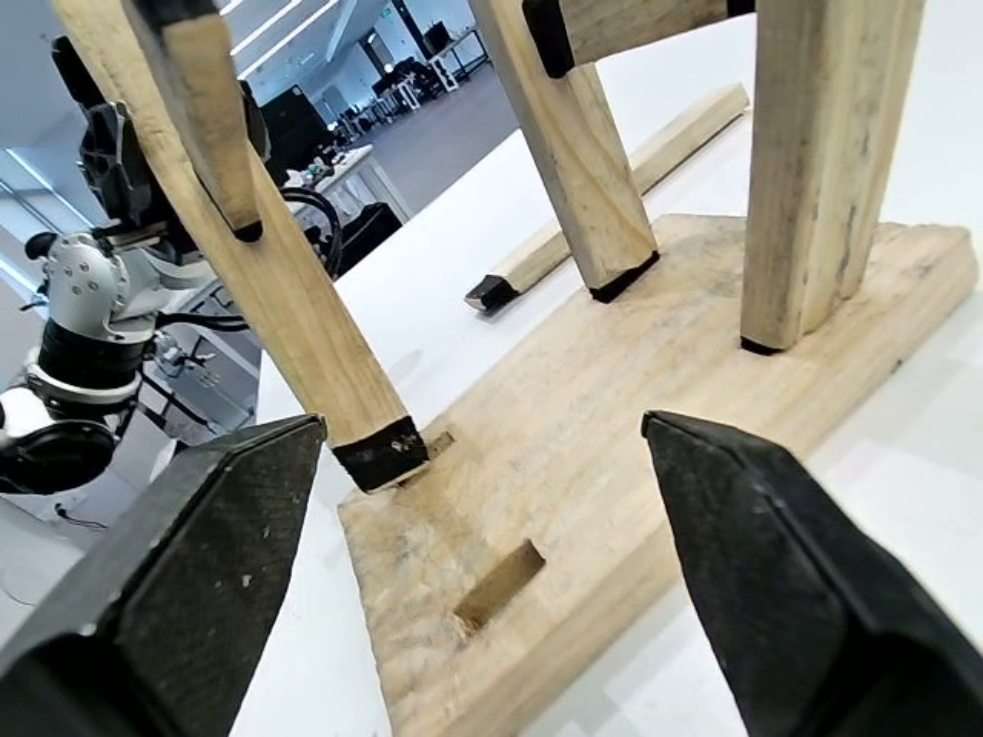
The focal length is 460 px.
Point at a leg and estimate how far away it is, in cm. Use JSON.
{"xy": [834, 57], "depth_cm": 10.6}
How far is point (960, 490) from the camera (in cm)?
12.2
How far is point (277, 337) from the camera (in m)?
0.20
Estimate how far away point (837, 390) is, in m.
0.15
